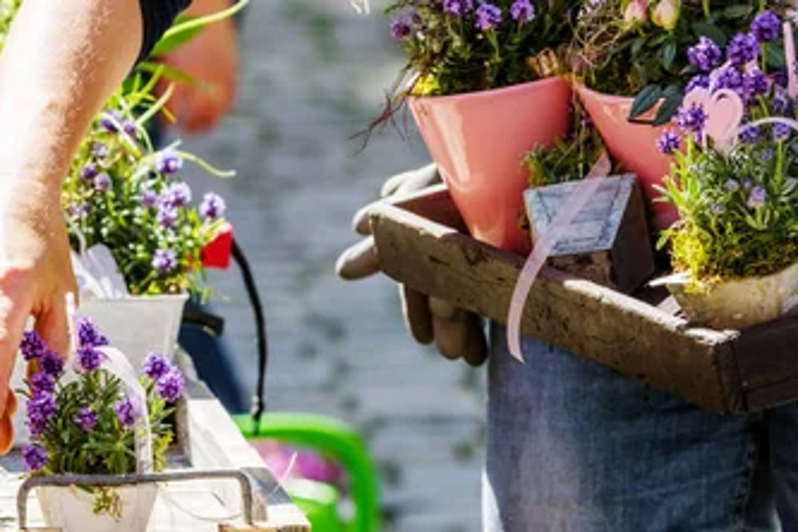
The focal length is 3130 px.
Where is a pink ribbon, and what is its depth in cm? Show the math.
Position in the image: (549, 248)
Edge pixels: (506, 341), (602, 154)
Span in pixels = sqrt((602 - 506)**2 + (341 - 154)**2) = 210 px
Actual span ~ 13.1 cm
Depth = focal length * actual span / span in pixels = 3130 * 13.1 / 210 = 195.3 cm
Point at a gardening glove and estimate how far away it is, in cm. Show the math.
Position in the image: (415, 303)
Edge pixels: (375, 204), (473, 365)
Span in pixels = sqrt((473 - 375)**2 + (365 - 204)**2) = 188 px
Actual span ~ 13.4 cm
Depth = focal length * actual span / span in pixels = 3130 * 13.4 / 188 = 223.1 cm
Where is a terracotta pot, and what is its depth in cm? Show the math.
Position in the image: (492, 149)
Edge pixels: (475, 238), (504, 87)
Span in pixels = sqrt((504 - 475)**2 + (238 - 87)**2) = 154 px
Actual span ~ 9.9 cm
Depth = focal length * actual span / span in pixels = 3130 * 9.9 / 154 = 201.2 cm
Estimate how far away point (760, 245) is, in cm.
185.0
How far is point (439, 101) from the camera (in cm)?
200.2
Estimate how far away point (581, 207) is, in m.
1.955
